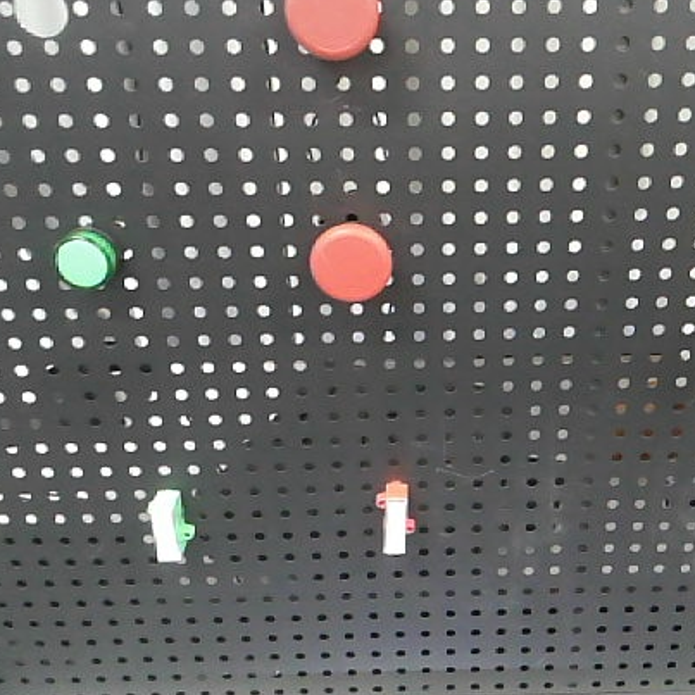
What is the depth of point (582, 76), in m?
0.389
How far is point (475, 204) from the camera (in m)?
0.412
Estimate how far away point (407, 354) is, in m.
0.448
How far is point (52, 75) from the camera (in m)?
0.379
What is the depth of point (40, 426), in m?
0.459
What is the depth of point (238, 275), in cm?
42.0
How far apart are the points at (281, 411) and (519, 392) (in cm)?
12.9
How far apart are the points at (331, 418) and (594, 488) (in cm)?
15.5
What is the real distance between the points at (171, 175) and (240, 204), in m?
0.034
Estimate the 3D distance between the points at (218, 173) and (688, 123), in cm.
22.4
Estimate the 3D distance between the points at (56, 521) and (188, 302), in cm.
16.4
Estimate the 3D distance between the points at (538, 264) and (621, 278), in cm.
4.3
